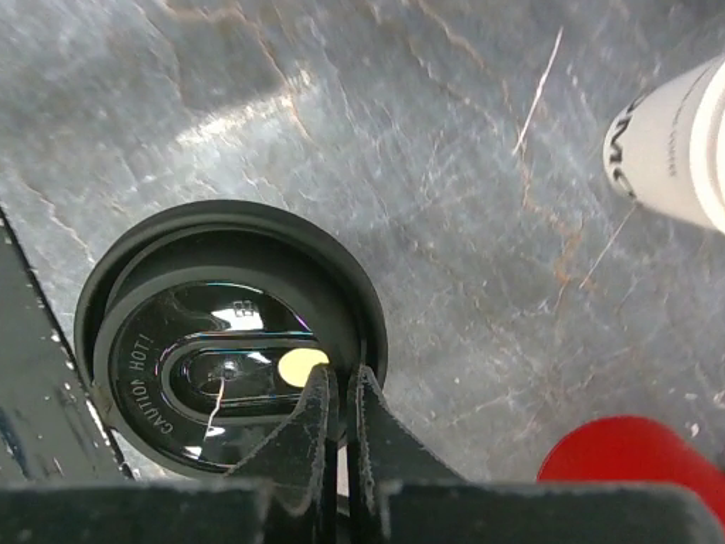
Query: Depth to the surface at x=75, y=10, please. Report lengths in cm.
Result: 30.5 cm
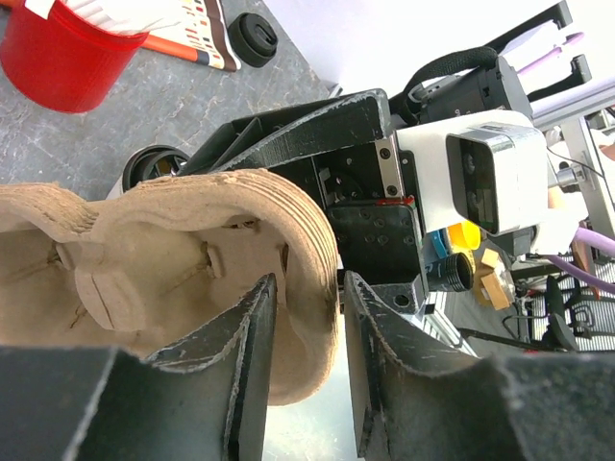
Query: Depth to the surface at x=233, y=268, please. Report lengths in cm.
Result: 17.5 cm
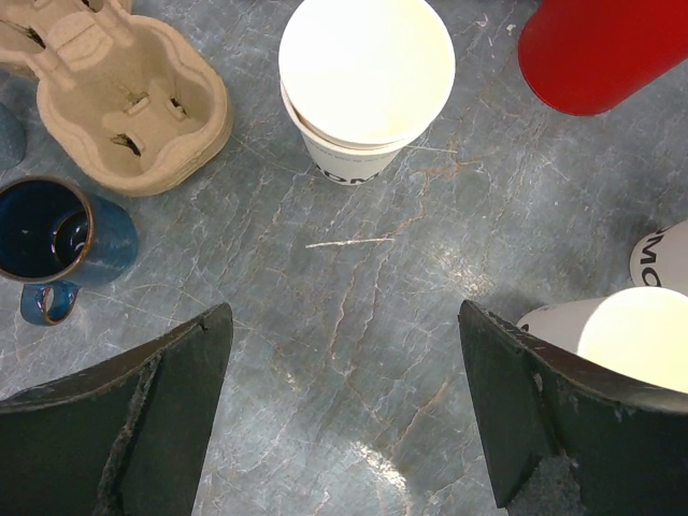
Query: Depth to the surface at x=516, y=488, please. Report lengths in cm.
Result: 10.0 cm
